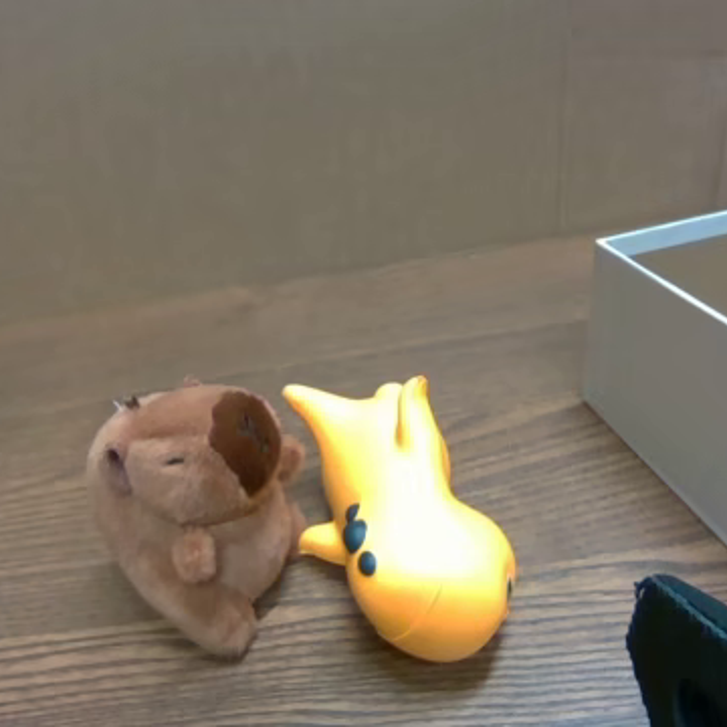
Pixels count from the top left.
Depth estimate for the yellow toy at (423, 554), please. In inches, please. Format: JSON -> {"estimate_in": 9.3}
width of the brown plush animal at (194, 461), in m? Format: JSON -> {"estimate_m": 0.101}
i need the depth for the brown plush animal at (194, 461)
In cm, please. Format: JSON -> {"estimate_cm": 24.5}
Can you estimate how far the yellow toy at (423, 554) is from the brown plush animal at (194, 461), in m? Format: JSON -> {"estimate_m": 0.090}
